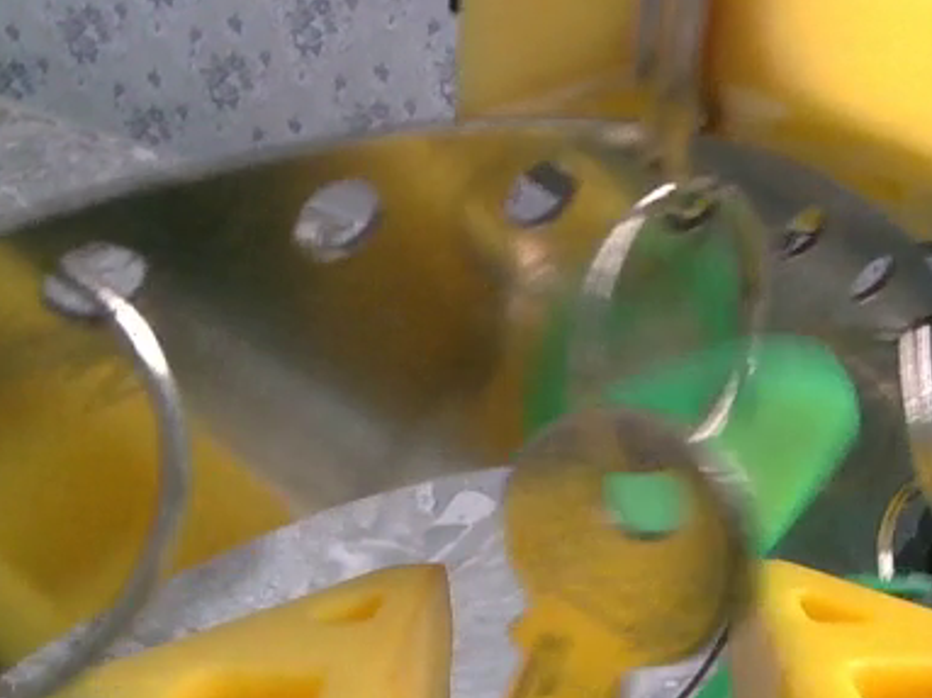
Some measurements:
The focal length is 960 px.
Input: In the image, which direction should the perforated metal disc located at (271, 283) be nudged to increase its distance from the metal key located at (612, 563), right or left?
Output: left
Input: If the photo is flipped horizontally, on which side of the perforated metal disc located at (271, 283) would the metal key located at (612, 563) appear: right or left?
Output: left
